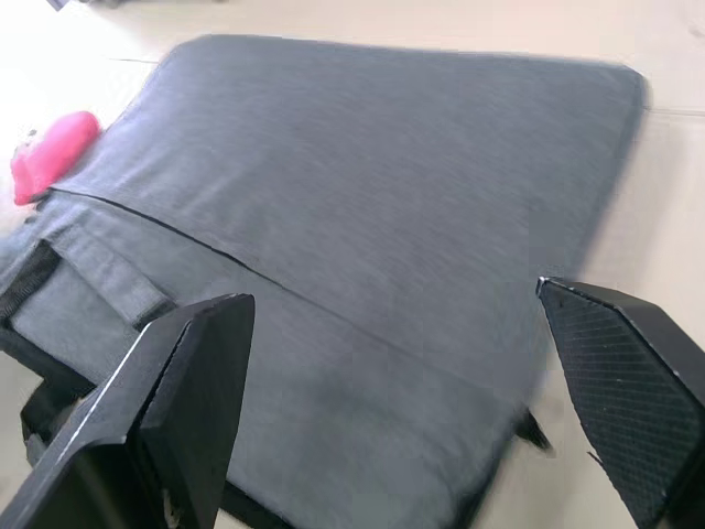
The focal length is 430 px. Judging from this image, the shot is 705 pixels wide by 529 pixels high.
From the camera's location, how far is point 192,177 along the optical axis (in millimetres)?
295

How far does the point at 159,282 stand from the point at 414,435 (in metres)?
0.165

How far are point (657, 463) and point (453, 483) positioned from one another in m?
0.106

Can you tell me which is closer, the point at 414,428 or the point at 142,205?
the point at 414,428

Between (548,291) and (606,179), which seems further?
(606,179)

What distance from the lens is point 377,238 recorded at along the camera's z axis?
0.737ft

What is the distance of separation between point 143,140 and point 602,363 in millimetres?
362

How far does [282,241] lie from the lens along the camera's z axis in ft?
0.793

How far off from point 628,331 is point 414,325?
12.6cm

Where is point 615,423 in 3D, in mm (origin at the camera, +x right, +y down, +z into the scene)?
(45, 27, 74)

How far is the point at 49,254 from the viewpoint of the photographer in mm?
281

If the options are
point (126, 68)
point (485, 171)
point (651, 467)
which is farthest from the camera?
point (126, 68)

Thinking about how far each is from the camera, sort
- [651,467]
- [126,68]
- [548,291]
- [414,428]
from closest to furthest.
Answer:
[651,467] → [548,291] → [414,428] → [126,68]

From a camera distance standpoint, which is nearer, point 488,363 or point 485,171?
point 488,363

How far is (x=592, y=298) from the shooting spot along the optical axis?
80 millimetres

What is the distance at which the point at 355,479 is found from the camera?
16.7cm

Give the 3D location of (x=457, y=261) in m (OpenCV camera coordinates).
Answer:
(0.049, -0.001, 0.203)

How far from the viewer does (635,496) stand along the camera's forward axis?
0.069m

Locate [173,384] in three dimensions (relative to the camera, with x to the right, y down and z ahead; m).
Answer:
(-0.025, 0.017, 0.061)

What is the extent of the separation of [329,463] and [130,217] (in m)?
0.210

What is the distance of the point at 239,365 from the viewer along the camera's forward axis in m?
0.091

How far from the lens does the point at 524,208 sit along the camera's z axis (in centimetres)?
20.9

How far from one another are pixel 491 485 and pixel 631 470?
0.319 feet
